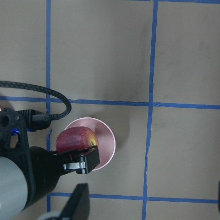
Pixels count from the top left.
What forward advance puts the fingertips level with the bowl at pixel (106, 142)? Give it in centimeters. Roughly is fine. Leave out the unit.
35
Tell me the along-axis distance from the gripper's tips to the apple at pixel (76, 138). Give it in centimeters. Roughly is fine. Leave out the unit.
20
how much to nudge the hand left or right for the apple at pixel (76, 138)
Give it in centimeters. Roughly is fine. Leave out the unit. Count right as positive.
-11
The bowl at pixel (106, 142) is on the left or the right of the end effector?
left
